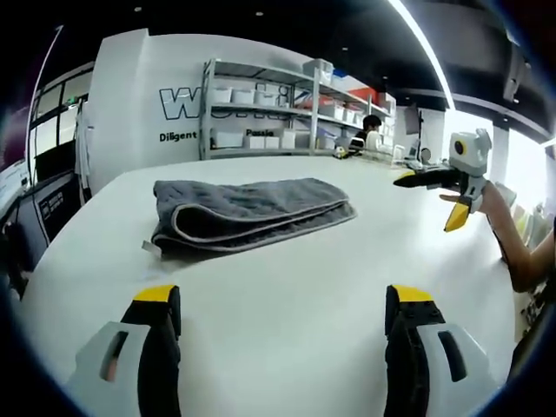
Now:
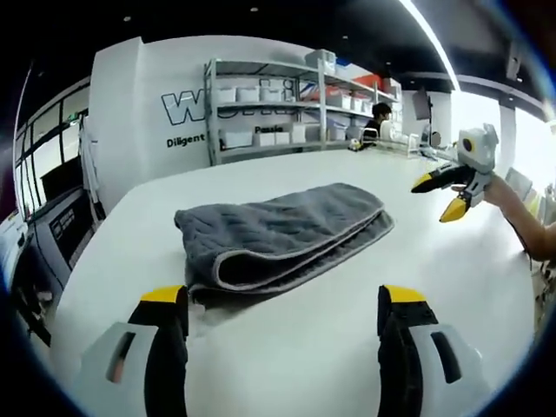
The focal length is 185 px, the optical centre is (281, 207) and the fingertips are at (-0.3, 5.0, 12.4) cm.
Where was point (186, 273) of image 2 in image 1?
[155, 229]
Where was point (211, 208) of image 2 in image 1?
[186, 182]
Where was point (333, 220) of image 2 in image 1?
[292, 203]
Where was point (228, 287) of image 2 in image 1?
[185, 236]
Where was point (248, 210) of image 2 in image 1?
[217, 188]
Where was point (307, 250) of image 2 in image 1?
[259, 220]
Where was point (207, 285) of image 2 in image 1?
[168, 235]
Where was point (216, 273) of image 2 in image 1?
[174, 220]
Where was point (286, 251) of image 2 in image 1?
[239, 216]
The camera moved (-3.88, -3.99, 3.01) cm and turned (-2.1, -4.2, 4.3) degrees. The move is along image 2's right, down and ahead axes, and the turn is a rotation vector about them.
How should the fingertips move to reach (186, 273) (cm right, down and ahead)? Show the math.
In image 1: (155, 229)
Lens distortion: too large to triangulate
Depth by eye ≈ 17.6 cm
Right of the camera ≈ -10.6 cm
Down from the camera ≈ 7.2 cm
From the fingertips = (right, down, depth) - fingertips = (-10.6, 7.2, 17.6) - (-0.3, 5.0, 12.4) = (-10.3, 2.2, 5.2) cm
Between the fingers? no
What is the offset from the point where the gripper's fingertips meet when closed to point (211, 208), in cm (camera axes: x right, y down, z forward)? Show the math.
In image 1: (186, 182)
Lens distortion: too large to triangulate
Depth by eye ≈ 24.0 cm
Right of the camera ≈ -9.6 cm
Down from the camera ≈ 0.0 cm
From the fingertips = (right, down, depth) - fingertips = (-9.6, 0.0, 24.0) - (-0.3, 5.0, 12.4) = (-9.3, -5.0, 11.6) cm
Between the fingers? no
